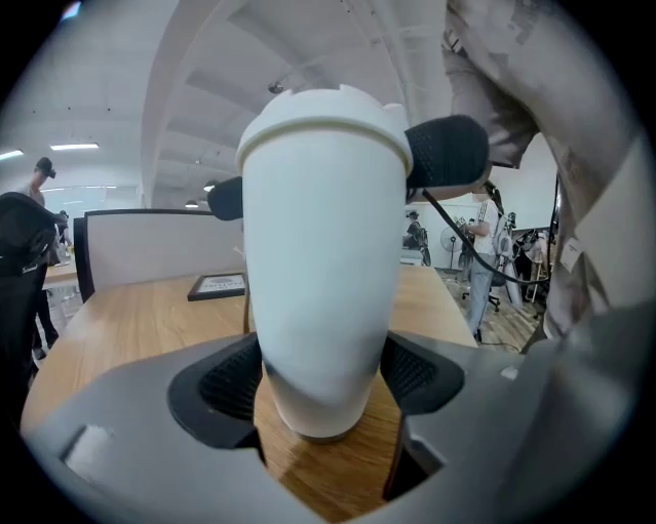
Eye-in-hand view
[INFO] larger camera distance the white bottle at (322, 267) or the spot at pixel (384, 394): the spot at pixel (384, 394)
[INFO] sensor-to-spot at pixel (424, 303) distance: 32 centimetres
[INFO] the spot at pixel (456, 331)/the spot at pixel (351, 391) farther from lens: the spot at pixel (456, 331)
